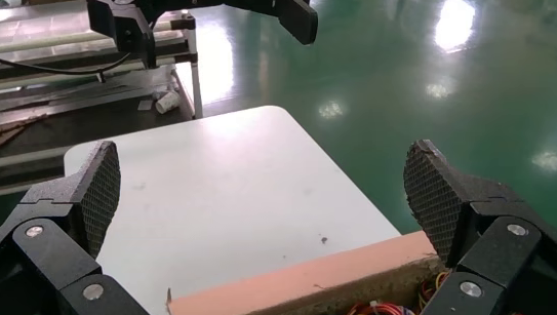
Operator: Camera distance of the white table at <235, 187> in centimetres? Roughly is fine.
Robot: 95 cm
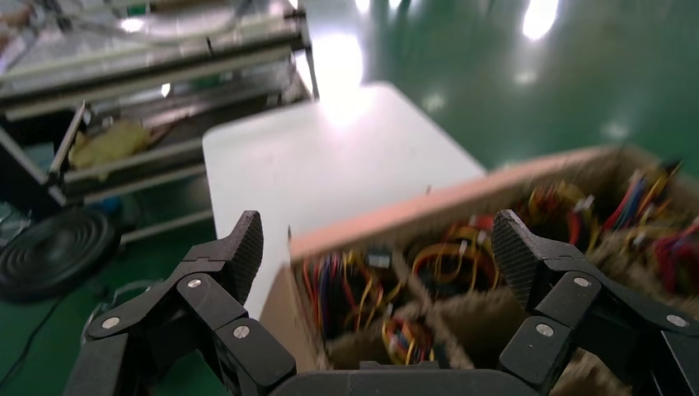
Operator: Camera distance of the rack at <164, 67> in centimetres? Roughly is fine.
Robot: 118 cm
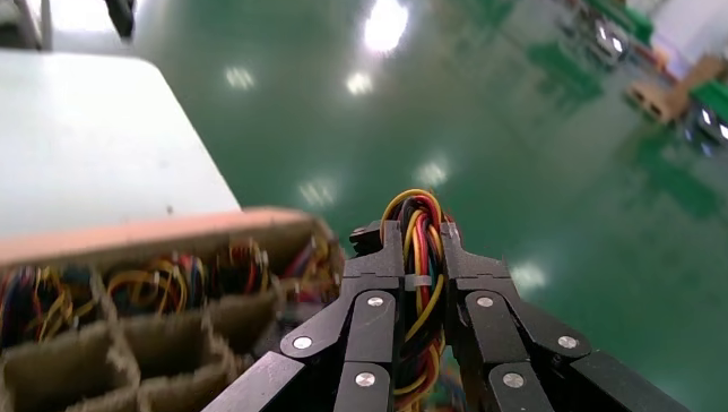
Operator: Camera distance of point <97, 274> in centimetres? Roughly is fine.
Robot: 52 cm
